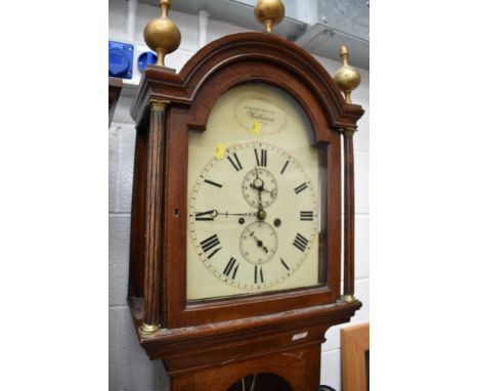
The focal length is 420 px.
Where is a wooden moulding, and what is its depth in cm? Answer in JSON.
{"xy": [240, 336], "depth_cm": 82.4}
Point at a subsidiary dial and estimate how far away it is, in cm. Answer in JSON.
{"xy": [258, 243], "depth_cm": 87.9}
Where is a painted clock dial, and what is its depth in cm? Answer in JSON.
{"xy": [253, 198], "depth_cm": 87.7}
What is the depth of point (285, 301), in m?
0.87
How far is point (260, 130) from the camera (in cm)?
89.2
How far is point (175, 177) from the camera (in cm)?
78.2
